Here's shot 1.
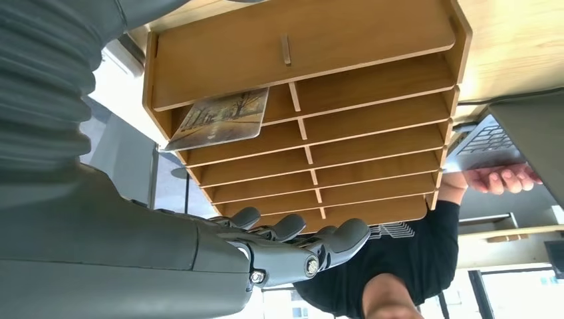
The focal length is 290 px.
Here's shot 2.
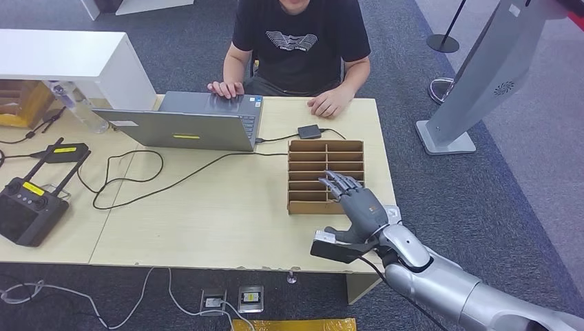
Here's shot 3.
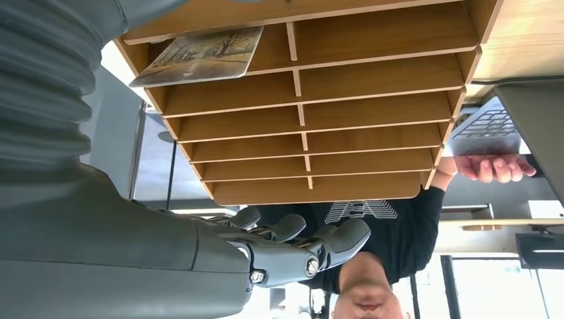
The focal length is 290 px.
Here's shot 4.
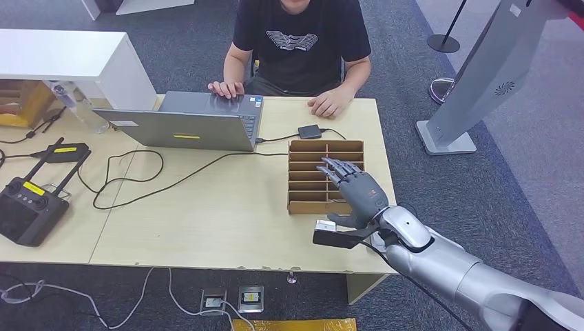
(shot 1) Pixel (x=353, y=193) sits 25.5 cm from the camera.
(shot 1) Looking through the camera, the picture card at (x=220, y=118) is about 16.9 cm away.
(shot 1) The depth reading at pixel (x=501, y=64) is 28.3 cm.
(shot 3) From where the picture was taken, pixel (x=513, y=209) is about 217.1 cm away.
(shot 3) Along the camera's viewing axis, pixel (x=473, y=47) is 15.0 cm out.
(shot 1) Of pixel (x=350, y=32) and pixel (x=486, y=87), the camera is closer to pixel (x=350, y=32).
